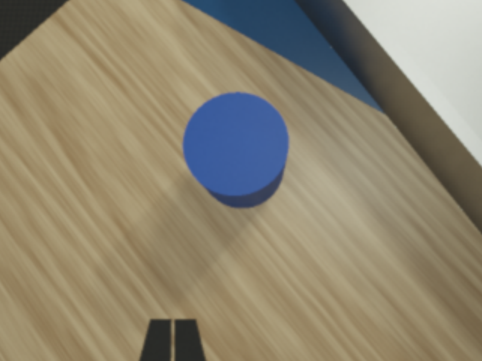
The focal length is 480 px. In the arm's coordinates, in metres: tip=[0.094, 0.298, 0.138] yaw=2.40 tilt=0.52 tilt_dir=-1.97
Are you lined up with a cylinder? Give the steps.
Cylinder: pixel (237, 149)
Where the gripper would land: (220, 292)
Offset right in the picture ≈ 0.014 m
Offset up in the picture ≈ 0.068 m
Picture right, in the arm's axes = (cos(yaw), sin(yaw)) = (cos(2.40), sin(2.40)) = (-0.737, 0.675)
Picture up, in the arm's axes = (-sin(yaw), cos(yaw)) = (-0.675, -0.737)
Move = offset right · picture right + offset up · picture up = 0.014 · (-0.737, 0.675) + 0.068 · (-0.675, -0.737) = (-0.056, -0.041) m
Goal = tip + move = (0.094, 0.298) + (-0.056, -0.041) = (0.038, 0.257) m
Distance to move = √((-0.056)² + (-0.041)²) = 0.069 m
Lined up (within 0.02 m)? 0.069 ≥ 0.02, so no
